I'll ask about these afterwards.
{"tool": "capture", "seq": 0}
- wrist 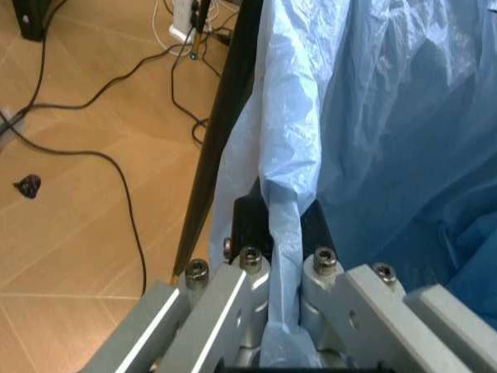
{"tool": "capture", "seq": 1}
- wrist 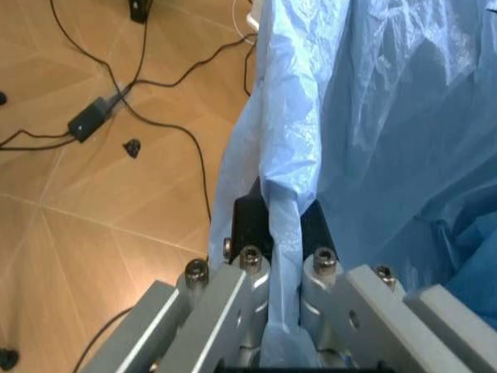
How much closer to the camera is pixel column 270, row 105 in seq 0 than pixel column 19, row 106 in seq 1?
73.6 cm

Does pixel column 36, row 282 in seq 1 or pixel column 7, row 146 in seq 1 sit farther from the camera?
pixel column 7, row 146 in seq 1

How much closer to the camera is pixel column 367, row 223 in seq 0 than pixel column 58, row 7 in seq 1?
81.1 cm

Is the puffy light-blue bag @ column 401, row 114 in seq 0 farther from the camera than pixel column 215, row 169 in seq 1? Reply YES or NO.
NO

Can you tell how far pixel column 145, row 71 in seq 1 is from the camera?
101.4 cm

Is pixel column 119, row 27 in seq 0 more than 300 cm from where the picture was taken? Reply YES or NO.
NO

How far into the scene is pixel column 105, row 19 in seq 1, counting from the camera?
106.0 cm

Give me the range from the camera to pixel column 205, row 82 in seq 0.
108.0 cm

